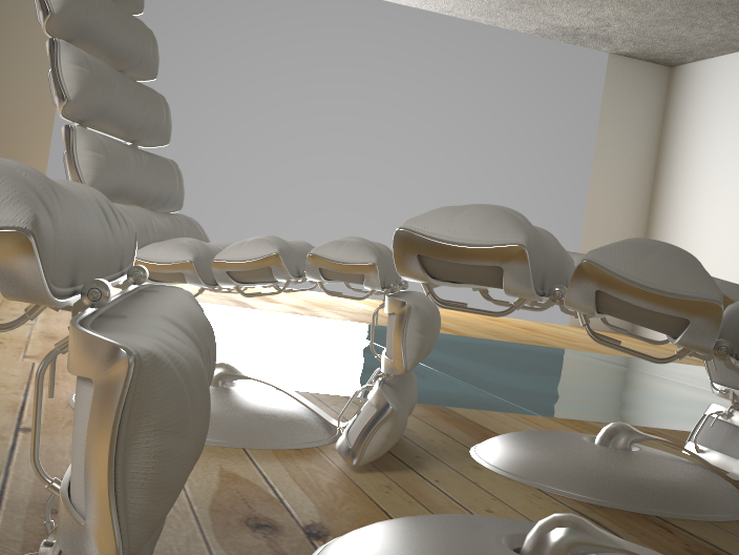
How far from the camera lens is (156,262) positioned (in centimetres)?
161

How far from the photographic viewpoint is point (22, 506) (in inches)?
44.9

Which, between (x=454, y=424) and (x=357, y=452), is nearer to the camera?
(x=357, y=452)

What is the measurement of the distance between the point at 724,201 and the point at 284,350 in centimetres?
549

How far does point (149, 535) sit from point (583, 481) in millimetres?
1275

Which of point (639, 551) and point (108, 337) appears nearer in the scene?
point (108, 337)

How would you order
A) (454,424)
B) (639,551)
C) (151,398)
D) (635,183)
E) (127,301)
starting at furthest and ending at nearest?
1. (635,183)
2. (454,424)
3. (639,551)
4. (127,301)
5. (151,398)

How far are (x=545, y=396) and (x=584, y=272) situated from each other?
228 cm

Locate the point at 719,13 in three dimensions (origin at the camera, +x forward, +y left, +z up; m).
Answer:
(6.70, -2.51, 1.90)

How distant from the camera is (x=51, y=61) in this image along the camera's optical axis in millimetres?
1631

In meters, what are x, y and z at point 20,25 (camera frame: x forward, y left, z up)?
(6.72, 2.58, 1.86)

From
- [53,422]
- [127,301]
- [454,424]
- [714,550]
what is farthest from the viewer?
[454,424]

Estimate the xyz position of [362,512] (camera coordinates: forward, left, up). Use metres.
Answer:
(1.36, 0.01, -0.34)

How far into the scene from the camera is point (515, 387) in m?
3.15

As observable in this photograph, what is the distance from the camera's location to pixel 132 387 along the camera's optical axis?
0.51m

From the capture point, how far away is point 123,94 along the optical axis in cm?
181

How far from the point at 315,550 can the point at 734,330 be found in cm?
55

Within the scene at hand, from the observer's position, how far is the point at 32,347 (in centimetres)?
240

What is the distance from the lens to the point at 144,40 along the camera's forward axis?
6.62 feet

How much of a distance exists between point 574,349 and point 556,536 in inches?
177

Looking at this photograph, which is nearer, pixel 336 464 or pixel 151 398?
pixel 151 398

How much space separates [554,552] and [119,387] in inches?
27.0

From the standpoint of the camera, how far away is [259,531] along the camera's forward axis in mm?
1193
